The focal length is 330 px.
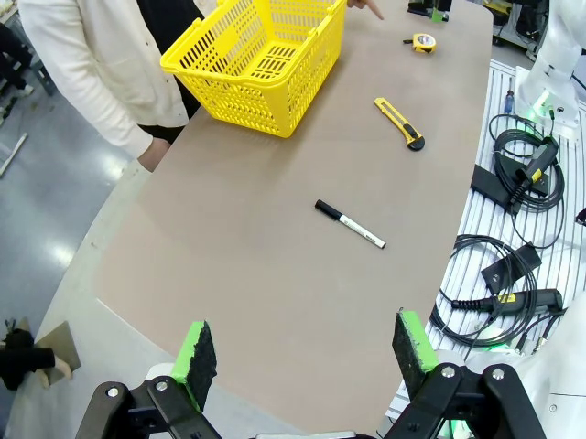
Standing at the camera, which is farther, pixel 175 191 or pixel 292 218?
pixel 175 191

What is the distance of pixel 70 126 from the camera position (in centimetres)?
217.7

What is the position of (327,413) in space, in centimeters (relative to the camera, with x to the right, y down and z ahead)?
(5.3, 28.5, 43.6)

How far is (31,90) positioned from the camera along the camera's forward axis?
8.616 ft

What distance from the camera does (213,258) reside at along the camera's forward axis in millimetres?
562

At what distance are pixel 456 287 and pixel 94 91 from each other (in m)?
0.841

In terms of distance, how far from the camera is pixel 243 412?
1.212 metres

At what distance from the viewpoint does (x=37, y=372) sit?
137.6cm

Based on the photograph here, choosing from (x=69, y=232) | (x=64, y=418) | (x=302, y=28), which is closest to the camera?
(x=302, y=28)

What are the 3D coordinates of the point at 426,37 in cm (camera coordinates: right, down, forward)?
(33.1, -45.6, 68.0)

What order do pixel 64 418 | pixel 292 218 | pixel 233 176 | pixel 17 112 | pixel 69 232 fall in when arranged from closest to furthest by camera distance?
pixel 292 218
pixel 233 176
pixel 64 418
pixel 69 232
pixel 17 112

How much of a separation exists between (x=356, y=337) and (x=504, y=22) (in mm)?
2473

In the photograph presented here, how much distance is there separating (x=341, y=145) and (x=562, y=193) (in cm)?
58.6

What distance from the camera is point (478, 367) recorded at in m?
0.508

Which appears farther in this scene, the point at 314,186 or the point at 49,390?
the point at 49,390

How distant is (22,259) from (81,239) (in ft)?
2.117

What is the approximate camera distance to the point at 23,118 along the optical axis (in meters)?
2.459

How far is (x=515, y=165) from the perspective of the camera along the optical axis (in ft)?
2.225

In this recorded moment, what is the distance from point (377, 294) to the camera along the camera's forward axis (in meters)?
0.496

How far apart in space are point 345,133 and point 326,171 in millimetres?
95

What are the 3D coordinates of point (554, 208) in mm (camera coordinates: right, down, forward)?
(643, -33, 630)

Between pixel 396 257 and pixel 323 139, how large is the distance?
0.264 meters
